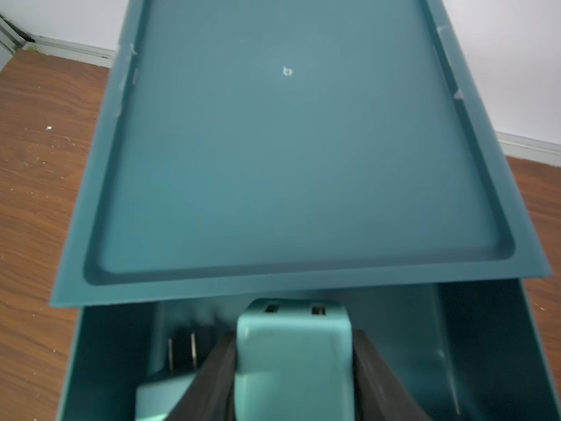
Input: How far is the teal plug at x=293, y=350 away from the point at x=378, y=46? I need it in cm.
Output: 15.3 cm
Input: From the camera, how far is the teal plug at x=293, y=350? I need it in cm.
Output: 8.0 cm
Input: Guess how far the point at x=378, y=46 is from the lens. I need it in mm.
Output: 137 mm
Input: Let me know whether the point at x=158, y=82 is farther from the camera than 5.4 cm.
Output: yes
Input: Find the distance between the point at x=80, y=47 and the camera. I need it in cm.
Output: 43.1 cm
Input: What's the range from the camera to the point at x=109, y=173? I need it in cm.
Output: 10.7 cm
